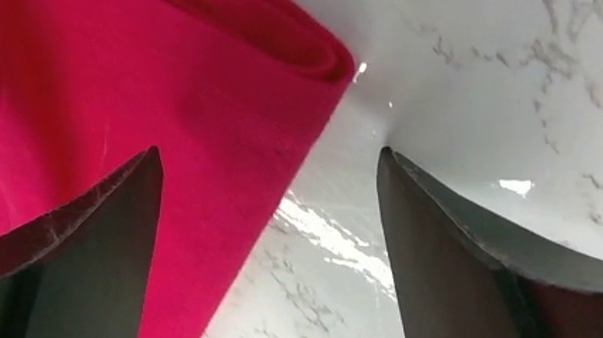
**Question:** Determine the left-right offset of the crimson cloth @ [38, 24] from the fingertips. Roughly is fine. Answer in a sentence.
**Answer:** The left-right offset of the crimson cloth @ [38, 24] with respect to the end effector is 3 inches left.

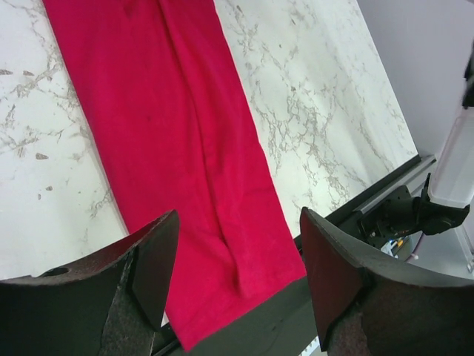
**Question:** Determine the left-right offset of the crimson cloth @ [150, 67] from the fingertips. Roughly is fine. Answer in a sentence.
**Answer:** The left-right offset of the crimson cloth @ [150, 67] with respect to the end effector is 4 inches left.

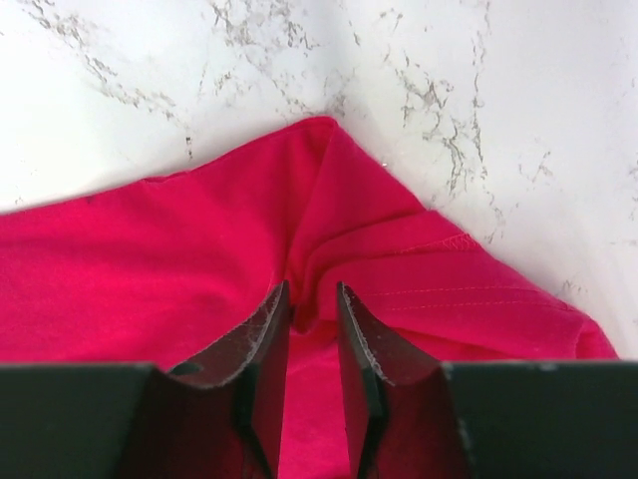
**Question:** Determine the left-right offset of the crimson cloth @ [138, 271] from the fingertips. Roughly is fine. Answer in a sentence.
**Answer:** The left-right offset of the crimson cloth @ [138, 271] with respect to the end effector is 3 inches left.

